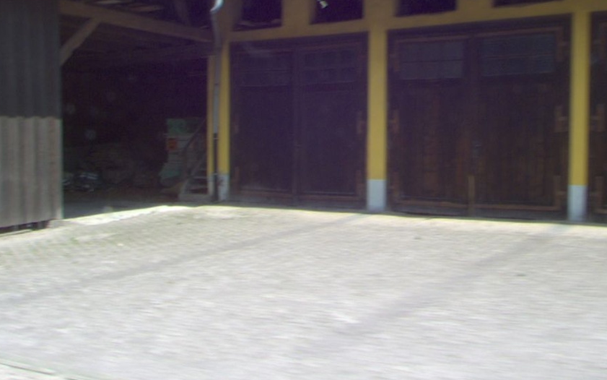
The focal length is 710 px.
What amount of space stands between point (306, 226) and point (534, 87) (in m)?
4.66

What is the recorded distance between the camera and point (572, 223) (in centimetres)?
1213

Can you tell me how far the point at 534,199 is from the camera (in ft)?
41.0

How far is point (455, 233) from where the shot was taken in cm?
1128

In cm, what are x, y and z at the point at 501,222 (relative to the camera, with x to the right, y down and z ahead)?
(356, 55, 1262)

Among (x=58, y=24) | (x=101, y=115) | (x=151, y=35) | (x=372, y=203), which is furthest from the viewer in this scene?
(x=101, y=115)

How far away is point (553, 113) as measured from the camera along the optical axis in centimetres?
1226

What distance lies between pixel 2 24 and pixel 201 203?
639 centimetres

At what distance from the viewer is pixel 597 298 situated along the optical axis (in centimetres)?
665

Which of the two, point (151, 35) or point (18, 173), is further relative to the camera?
point (151, 35)

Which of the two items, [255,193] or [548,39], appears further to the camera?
[255,193]

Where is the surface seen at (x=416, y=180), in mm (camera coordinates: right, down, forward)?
(2200, -187, 13726)

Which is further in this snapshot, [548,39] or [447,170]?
[447,170]

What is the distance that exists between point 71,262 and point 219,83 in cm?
745

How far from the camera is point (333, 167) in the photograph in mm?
14723

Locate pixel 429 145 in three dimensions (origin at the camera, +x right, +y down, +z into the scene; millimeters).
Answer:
(2430, -821, 13528)

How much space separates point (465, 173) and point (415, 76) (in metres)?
2.05

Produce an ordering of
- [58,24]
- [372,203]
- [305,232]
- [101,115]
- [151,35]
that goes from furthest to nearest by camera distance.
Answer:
[101,115] > [151,35] > [372,203] > [58,24] > [305,232]

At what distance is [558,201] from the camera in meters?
12.2

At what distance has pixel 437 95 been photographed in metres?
13.4

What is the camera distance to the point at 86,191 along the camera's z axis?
21777 mm

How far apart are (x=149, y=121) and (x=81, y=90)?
2.61 m

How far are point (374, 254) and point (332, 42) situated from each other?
20.6 feet
